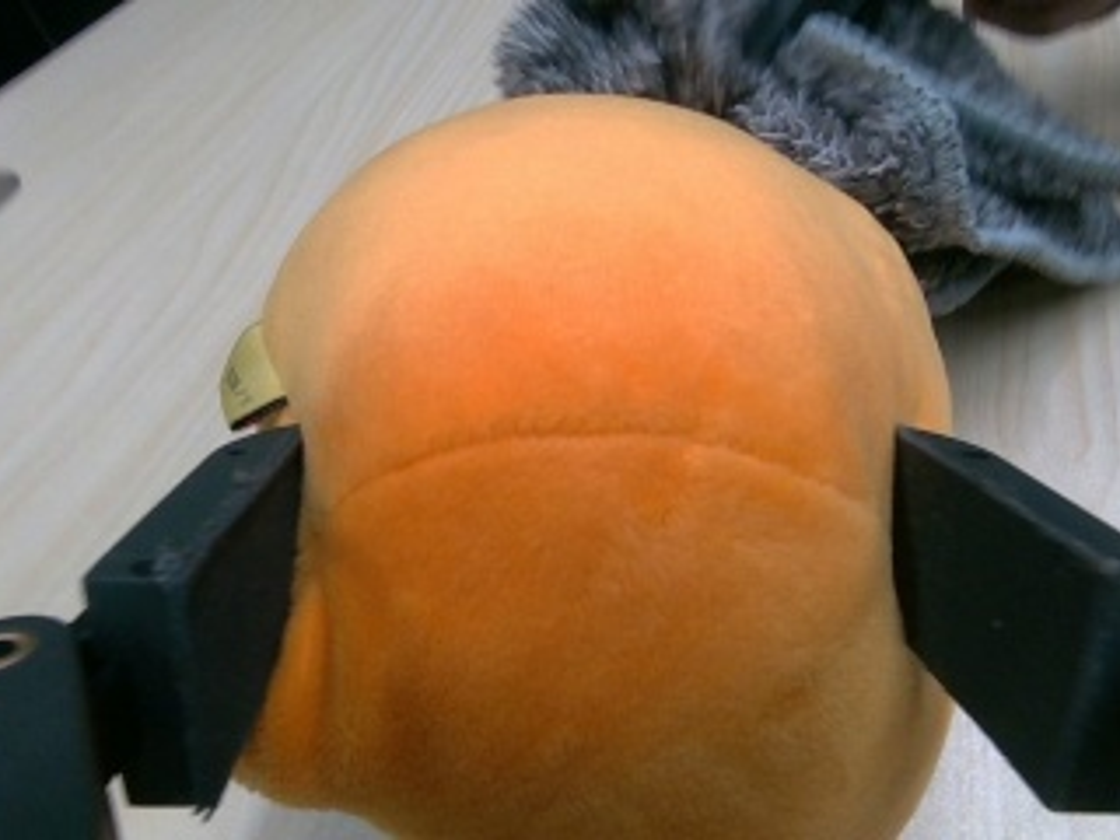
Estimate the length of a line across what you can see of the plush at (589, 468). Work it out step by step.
True span ~ 6.7 cm
Endpoints: (306, 468), (890, 468)
Span in pixels = 890 - 306 = 584 px
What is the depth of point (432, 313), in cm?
8.0
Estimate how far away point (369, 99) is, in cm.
35.4
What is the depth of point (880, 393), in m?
0.090
